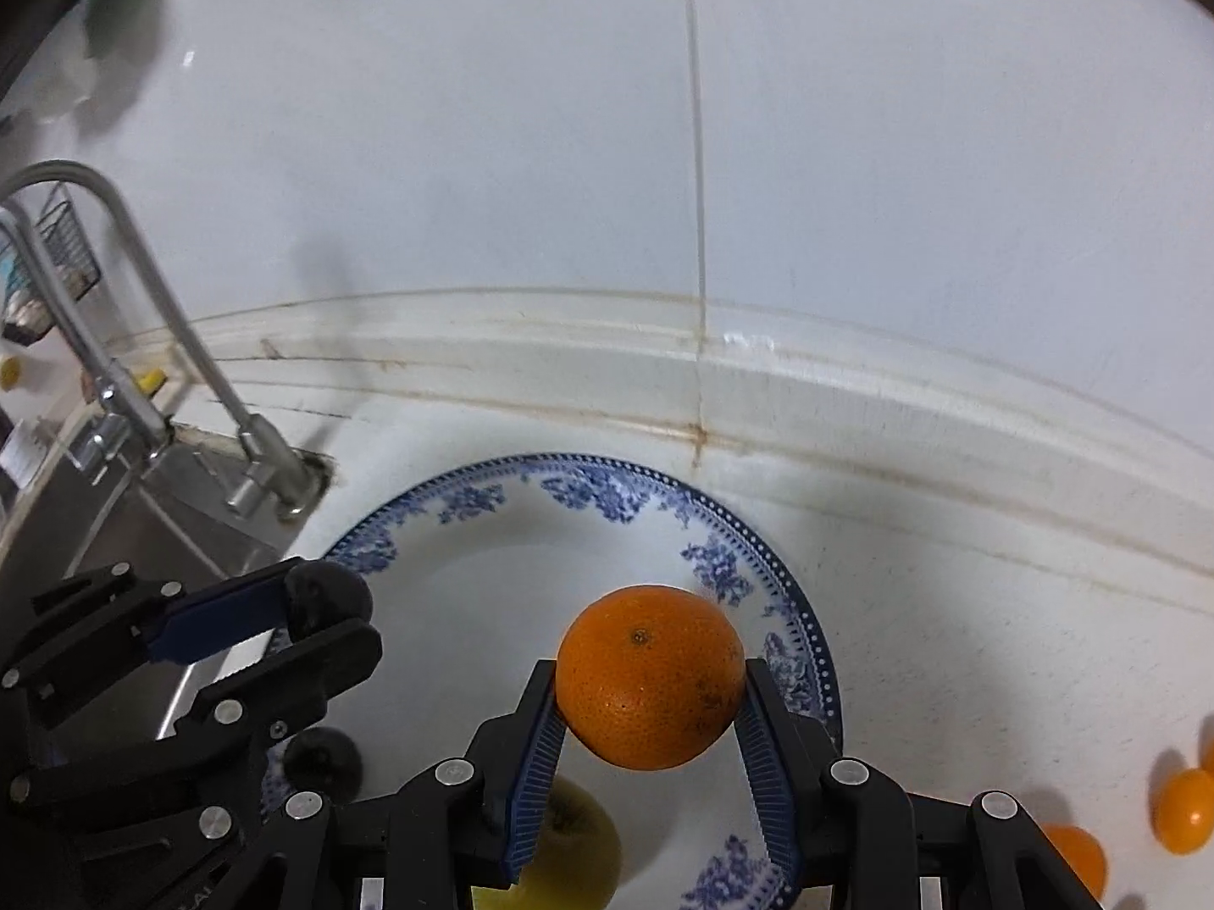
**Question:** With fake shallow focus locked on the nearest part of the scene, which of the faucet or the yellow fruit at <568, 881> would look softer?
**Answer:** The faucet.

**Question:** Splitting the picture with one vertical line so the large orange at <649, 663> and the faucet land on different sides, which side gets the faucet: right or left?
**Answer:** Left.

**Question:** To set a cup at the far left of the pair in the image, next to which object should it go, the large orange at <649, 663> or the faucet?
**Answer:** The faucet.

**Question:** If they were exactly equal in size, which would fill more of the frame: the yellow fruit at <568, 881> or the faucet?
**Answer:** The yellow fruit.

